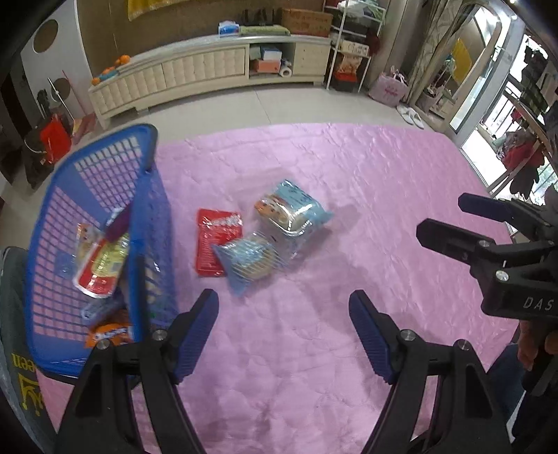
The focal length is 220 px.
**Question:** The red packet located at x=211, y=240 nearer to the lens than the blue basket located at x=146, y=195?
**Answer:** No.

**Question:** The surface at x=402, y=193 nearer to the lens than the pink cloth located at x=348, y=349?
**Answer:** No.

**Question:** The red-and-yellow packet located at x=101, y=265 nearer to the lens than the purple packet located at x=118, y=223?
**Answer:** Yes.

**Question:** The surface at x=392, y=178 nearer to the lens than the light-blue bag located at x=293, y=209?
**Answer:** No.

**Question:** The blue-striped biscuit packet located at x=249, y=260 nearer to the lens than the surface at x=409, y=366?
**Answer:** No.

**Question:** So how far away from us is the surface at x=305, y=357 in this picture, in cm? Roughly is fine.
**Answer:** 21 cm.

